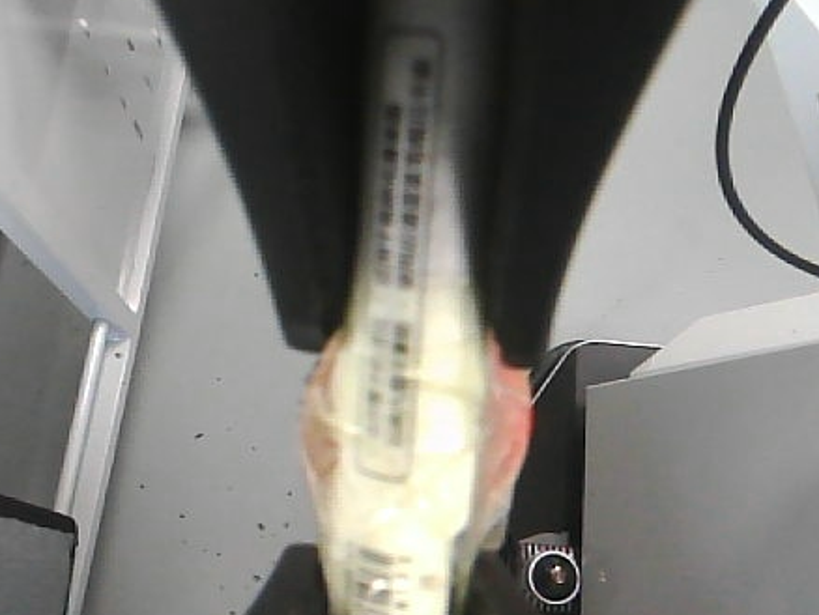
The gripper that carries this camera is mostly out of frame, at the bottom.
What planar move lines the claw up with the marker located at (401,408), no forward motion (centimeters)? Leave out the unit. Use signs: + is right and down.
+0.1, -3.5

